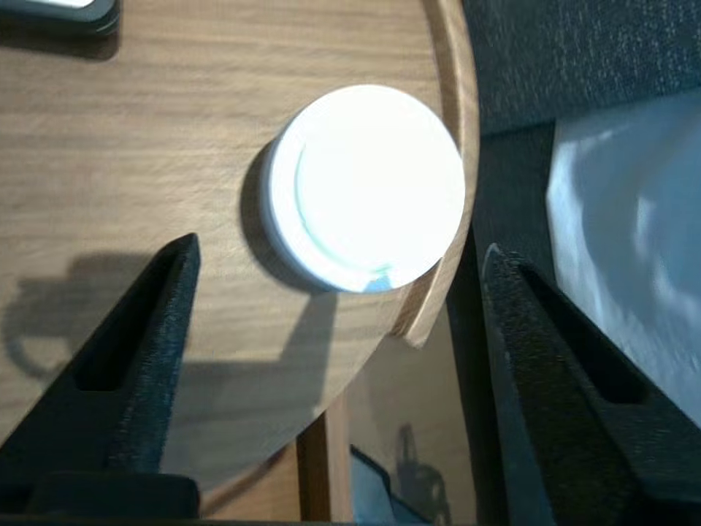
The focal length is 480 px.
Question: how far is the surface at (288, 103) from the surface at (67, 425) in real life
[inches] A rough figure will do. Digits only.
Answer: 8

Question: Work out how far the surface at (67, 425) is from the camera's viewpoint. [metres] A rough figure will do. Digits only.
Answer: 0.07

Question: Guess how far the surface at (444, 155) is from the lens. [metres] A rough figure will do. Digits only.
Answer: 0.18

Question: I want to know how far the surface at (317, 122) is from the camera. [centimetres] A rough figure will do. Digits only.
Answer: 17

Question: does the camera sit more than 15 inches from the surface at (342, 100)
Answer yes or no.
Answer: No.

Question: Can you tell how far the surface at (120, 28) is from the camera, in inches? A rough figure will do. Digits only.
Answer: 9

